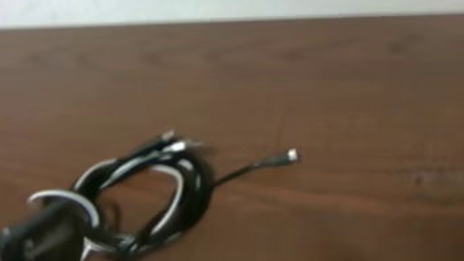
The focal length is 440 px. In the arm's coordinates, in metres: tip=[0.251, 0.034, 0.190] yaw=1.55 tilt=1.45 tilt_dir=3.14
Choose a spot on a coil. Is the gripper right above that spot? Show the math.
Coil: pixel (135, 196)
Where the gripper would land: below the picture
Gap right in the picture ≈ -0.171 m
Gap up in the picture ≈ 0.217 m
Picture right, in the arm's axes = (cos(yaw), sin(yaw)) = (cos(1.55), sin(1.55)) = (0.021, 1.000)
Picture up, in the arm's axes = (-sin(yaw), cos(yaw)) = (-1.000, 0.021)
Move = gap right × picture right + gap up × picture up = -0.171 × (0.021, 1.000) + 0.217 × (-1.000, 0.021) = (-0.221, -0.166) m
Goal = tip + move = (0.251, 0.034) + (-0.221, -0.166) = (0.030, -0.132) m
Length of the move = √((-0.221)² + (-0.166)²) = 0.276 m
Lined up (within 0.02 m)? 0.276 ≥ 0.02, so no
